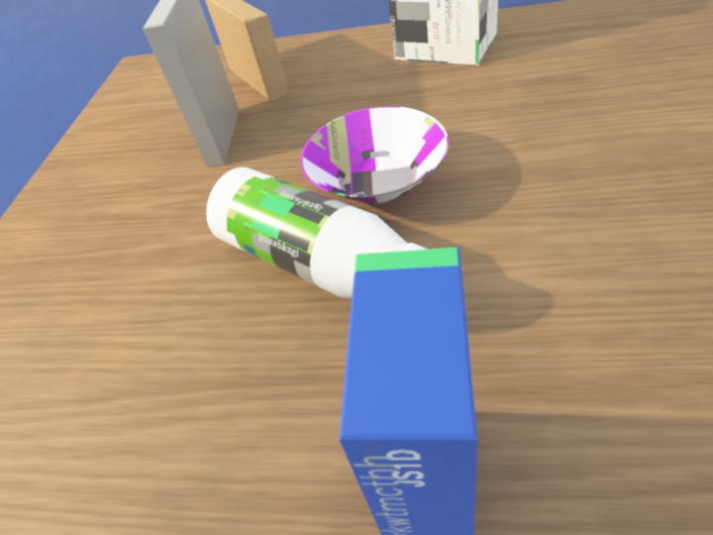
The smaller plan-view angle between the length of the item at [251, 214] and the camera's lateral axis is 36 degrees.
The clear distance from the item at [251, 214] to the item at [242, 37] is 125 millimeters.
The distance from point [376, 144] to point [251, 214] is 106 millimeters.
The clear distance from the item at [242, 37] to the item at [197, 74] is 23 millimeters.
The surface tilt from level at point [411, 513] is 90 degrees.
